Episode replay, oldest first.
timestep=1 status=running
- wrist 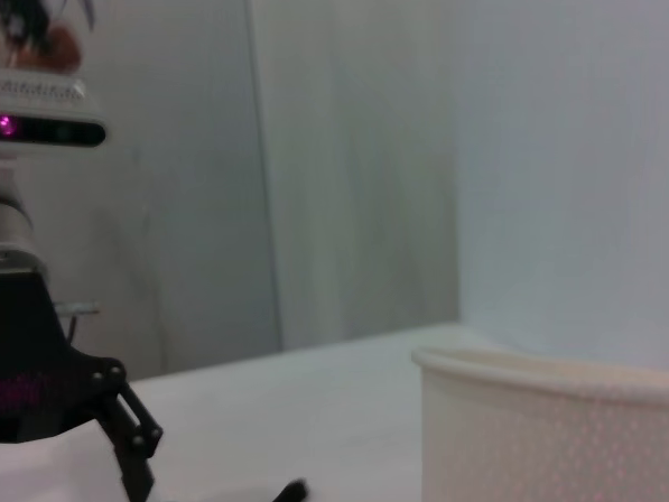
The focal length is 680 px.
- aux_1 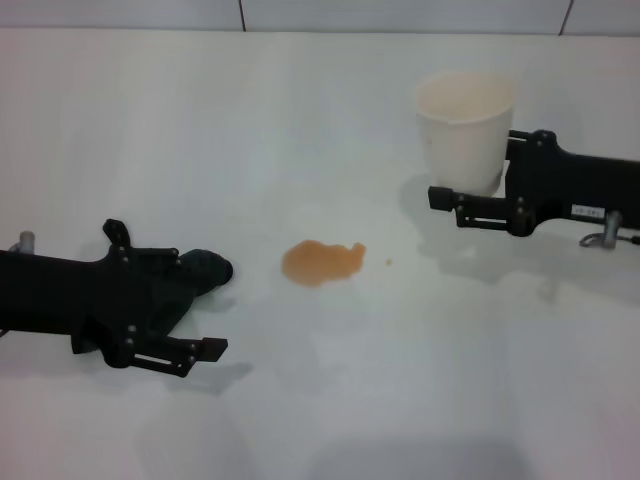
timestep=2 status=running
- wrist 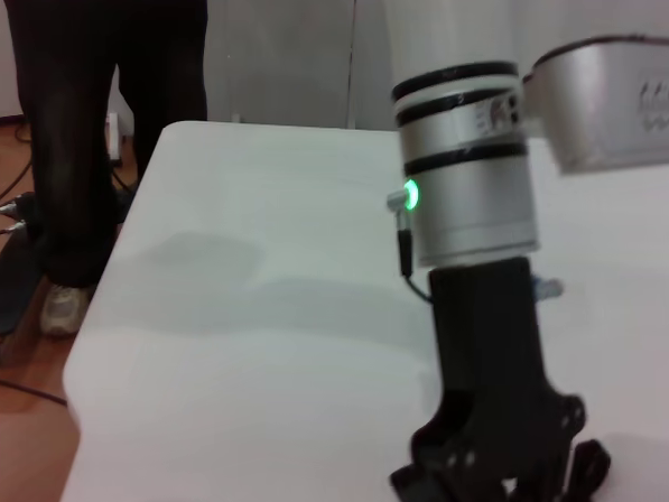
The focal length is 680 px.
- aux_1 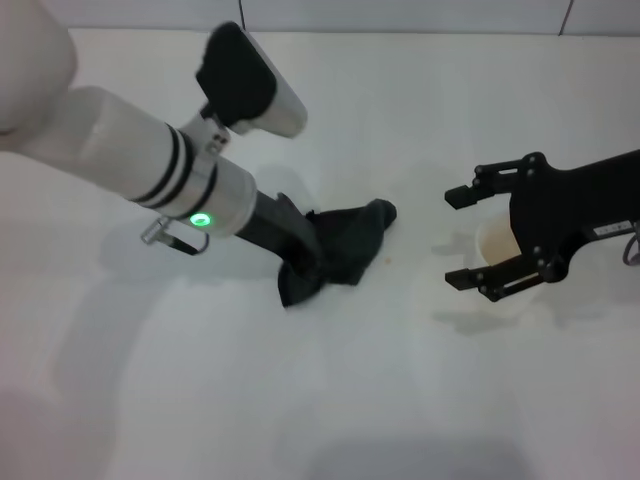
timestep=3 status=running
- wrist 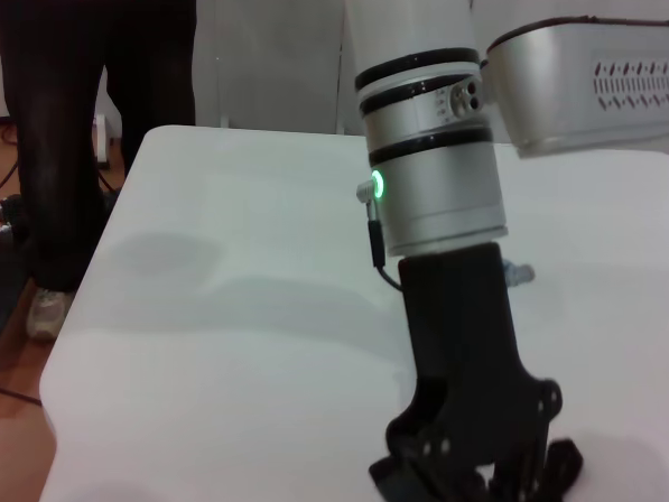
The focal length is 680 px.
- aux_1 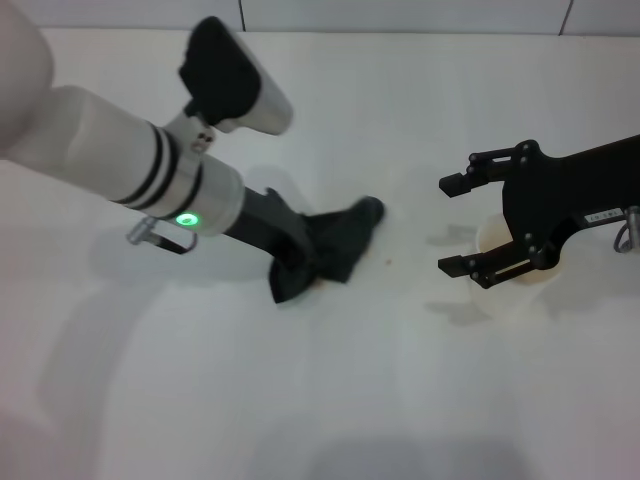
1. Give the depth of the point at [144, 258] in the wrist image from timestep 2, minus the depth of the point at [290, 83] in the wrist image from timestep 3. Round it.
-128 centimetres
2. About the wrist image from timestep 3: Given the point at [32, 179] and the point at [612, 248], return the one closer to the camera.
The point at [612, 248]
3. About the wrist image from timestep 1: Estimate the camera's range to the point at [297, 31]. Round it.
About 156 centimetres
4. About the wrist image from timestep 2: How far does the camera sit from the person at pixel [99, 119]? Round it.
About 128 centimetres
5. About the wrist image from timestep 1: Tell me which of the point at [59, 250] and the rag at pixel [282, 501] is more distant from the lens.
The point at [59, 250]
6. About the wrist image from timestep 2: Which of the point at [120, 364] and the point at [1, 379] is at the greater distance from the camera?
The point at [1, 379]
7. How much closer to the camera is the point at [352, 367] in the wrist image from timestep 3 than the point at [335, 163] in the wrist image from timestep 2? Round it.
22 centimetres
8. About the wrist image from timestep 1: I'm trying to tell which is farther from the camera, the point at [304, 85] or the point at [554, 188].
The point at [304, 85]
